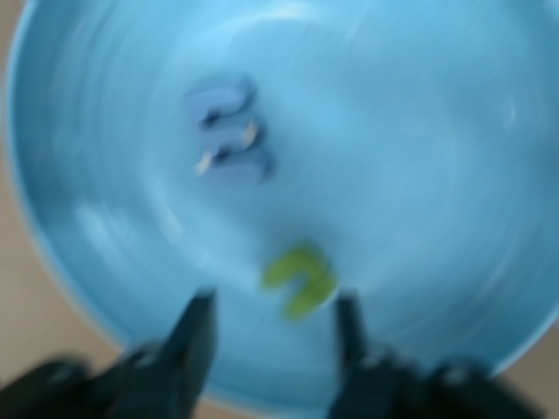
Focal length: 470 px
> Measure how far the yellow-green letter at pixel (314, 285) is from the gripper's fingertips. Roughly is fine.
0.03 meters.
